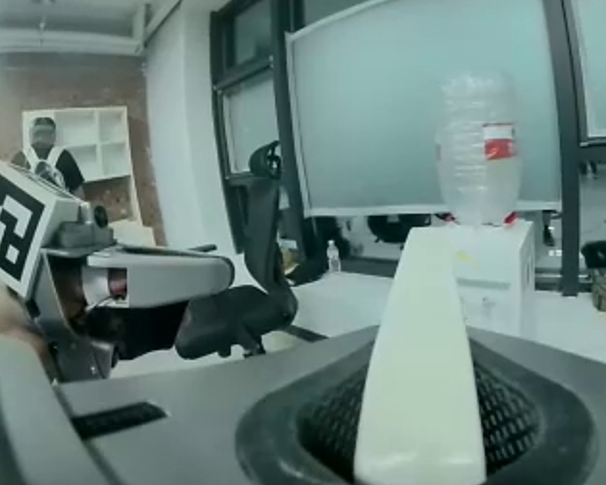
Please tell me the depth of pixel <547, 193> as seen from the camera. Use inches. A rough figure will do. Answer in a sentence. Along the camera's viewing axis, pixel <547, 193> is 37 in out.
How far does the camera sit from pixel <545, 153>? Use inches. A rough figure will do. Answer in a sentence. Looking through the camera, pixel <545, 153> is about 35 in away.
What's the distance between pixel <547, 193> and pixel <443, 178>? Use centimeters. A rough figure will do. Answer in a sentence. The real-world distance between pixel <547, 193> and pixel <443, 178> is approximately 66 cm.
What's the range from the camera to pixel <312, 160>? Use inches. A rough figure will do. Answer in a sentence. Measured from the camera, pixel <312, 160> is 74 in away.
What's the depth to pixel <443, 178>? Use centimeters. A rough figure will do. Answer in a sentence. Pixel <443, 178> sits 76 cm from the camera.
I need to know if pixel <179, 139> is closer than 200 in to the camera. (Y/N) Y
